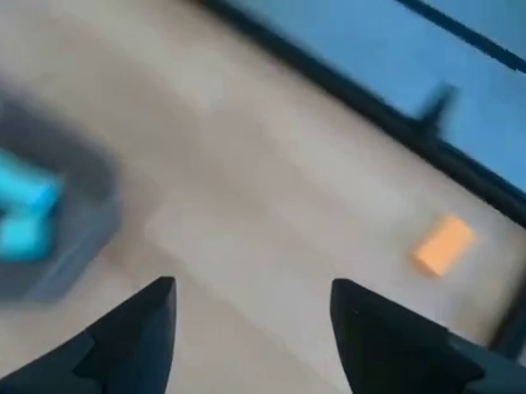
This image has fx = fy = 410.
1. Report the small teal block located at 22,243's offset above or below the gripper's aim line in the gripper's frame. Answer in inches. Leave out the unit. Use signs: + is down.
3.3
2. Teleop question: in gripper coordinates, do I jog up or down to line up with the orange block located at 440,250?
down
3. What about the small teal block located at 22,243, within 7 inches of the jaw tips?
no
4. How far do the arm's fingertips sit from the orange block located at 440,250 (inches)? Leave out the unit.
13.0
